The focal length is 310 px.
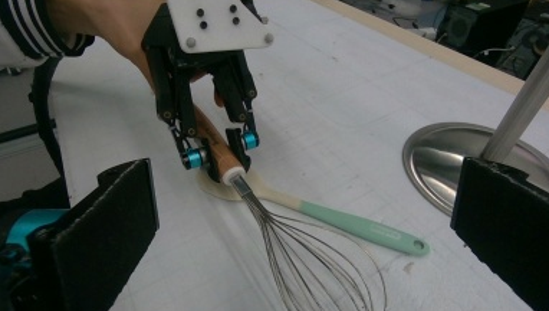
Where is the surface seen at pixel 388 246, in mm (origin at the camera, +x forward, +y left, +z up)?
(245, -89, -71)

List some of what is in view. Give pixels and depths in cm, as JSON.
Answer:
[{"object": "spatula", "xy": [339, 222], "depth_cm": 25.7}]

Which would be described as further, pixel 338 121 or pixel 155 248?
pixel 338 121

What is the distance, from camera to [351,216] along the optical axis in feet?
0.851

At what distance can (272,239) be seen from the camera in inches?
9.78

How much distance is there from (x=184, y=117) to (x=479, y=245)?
20.7cm

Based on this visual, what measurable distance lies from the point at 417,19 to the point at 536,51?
1444mm

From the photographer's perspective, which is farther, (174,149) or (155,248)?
(174,149)

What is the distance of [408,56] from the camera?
0.477 metres

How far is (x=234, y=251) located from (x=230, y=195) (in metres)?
0.055

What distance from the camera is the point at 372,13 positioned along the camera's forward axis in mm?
2307

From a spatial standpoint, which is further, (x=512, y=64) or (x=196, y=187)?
(x=512, y=64)

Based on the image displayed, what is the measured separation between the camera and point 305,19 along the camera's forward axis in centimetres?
58.8

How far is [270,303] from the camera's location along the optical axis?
0.705 feet

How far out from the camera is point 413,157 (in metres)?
0.313

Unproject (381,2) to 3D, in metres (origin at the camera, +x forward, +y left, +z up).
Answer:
(2.482, -0.849, 1.216)

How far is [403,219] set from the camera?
264 mm
